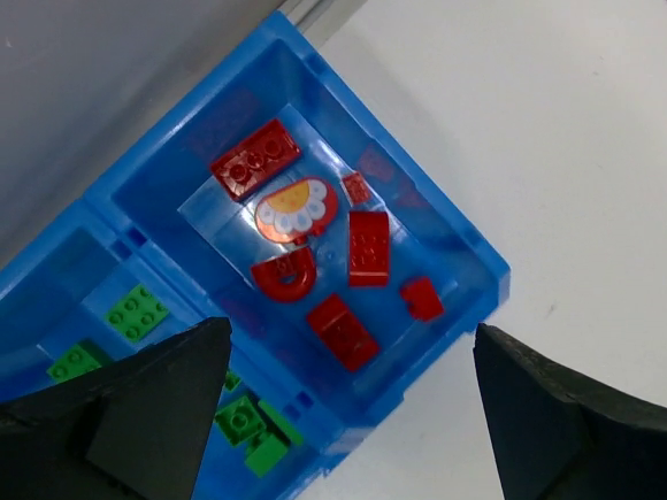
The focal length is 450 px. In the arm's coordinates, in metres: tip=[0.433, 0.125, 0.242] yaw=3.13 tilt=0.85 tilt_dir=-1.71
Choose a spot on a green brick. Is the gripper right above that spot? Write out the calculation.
Green brick: pixel (139, 310)
Going straight down, the gripper lands at: (322, 288)
Offset right in the image ≈ -0.140 m
Offset up in the image ≈ -0.017 m
Image right, in the arm's axes = (cos(yaw), sin(yaw)) = (cos(3.13), sin(3.13)) = (-1.000, 0.012)
Image up, in the arm's axes = (-sin(yaw), cos(yaw)) = (-0.012, -1.000)
Move = offset right × image right + offset up × image up = -0.140 × (-1.000, 0.012) + (-0.017) × (-0.012, -1.000) = (0.140, 0.015) m
Target = tip + move = (0.433, 0.125) + (0.140, 0.015) = (0.573, 0.140) m
Length of the move = √(0.140² + 0.015²) = 0.141 m
Lined up (within 0.02 m)? 0.141 ≥ 0.02, so no
